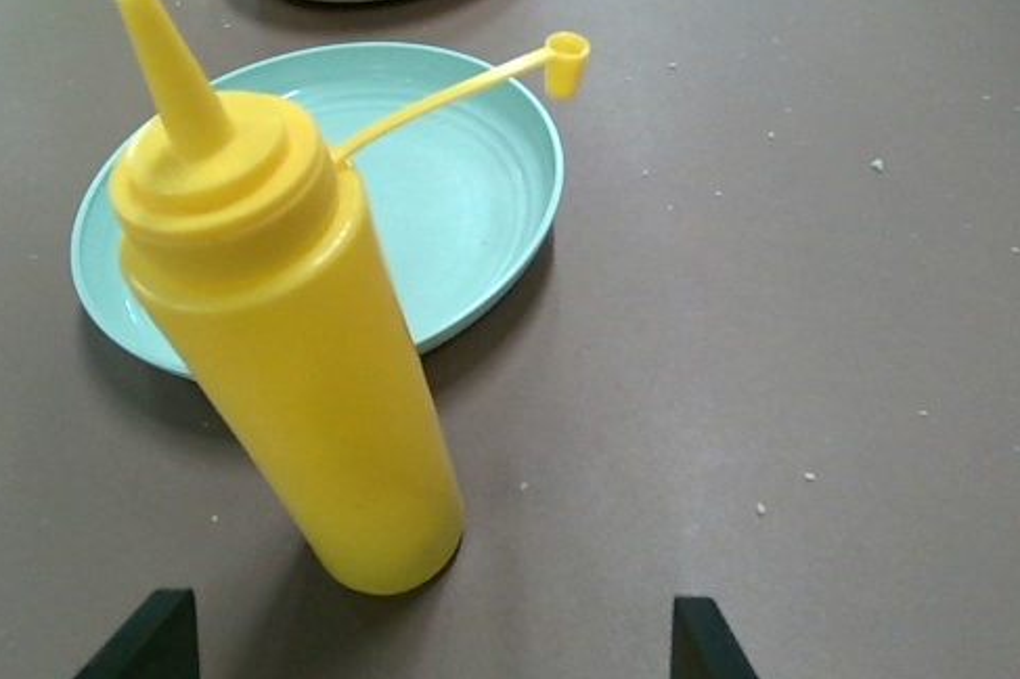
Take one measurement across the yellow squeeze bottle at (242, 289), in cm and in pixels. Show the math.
Real size ≈ 4.3 cm
Edges: (152, 315), (380, 251)
Apparent size = √((380 − 152)² + (315 − 251)²) = 237 px
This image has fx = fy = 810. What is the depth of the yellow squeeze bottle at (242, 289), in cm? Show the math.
Depth = focal length × real size / apparent size = 810 × 4.3 / 237 = 14.7 cm
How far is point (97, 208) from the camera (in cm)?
33.2
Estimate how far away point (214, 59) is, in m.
0.44
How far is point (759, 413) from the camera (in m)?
0.27
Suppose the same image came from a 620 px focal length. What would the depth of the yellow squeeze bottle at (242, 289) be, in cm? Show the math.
Depth = focal length × real size / apparent size = 620 × 4.3 / 237 = 11.2 cm
